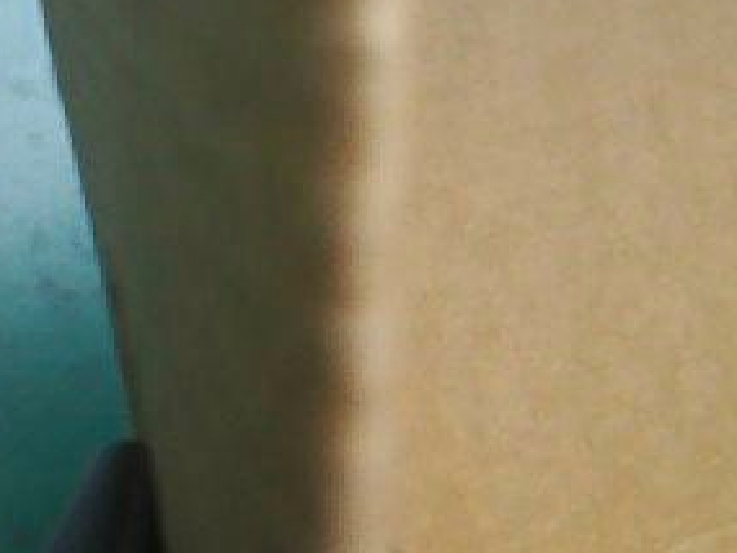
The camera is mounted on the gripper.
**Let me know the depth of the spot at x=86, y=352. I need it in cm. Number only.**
31.4

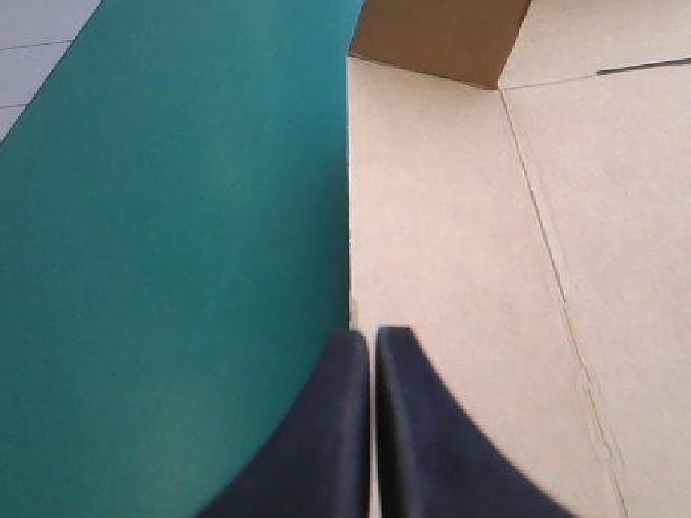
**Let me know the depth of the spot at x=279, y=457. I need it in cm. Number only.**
8.2

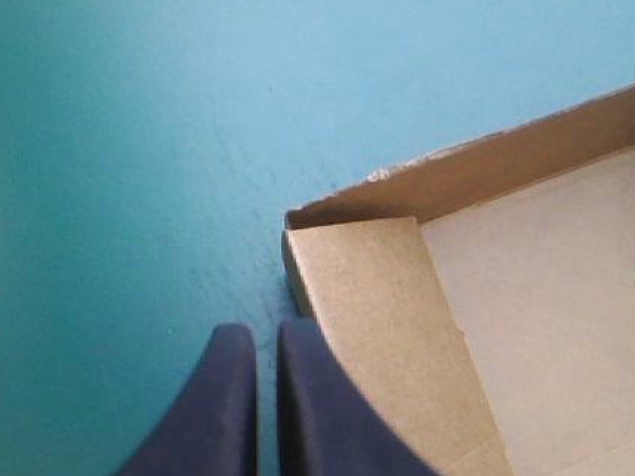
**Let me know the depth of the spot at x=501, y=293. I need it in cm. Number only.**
41.2

